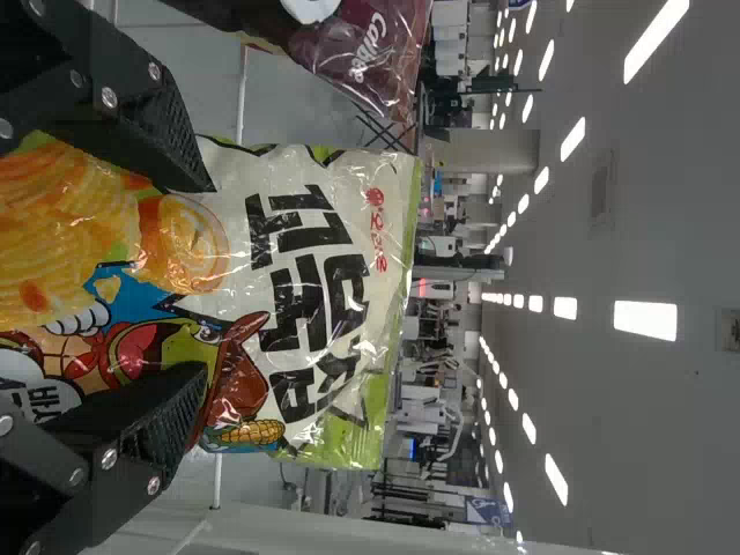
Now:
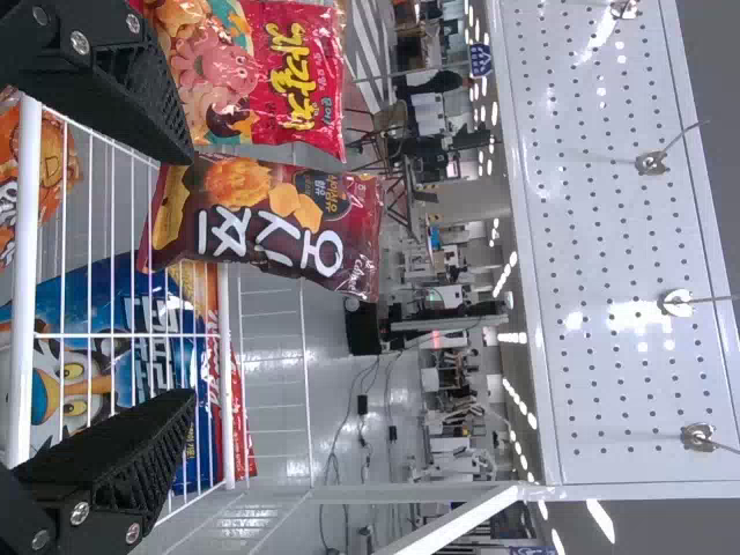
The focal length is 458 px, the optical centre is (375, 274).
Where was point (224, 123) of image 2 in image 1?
out of view
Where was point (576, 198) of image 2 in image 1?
out of view
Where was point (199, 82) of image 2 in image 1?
out of view
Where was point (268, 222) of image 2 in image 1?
out of view
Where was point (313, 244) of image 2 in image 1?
out of view
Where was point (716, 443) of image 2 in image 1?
out of view
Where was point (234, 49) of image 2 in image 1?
out of view
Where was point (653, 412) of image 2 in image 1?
out of view
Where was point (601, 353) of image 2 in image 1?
out of view
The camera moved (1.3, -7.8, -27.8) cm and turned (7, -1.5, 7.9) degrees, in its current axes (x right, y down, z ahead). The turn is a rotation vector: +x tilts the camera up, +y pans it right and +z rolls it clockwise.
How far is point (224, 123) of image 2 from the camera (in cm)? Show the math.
In image 1: out of view, so can't triangulate
Depth by eye: about 44.6 cm
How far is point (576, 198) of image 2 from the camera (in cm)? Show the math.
In image 1: out of view, so can't triangulate
Depth by eye: about 47.6 cm
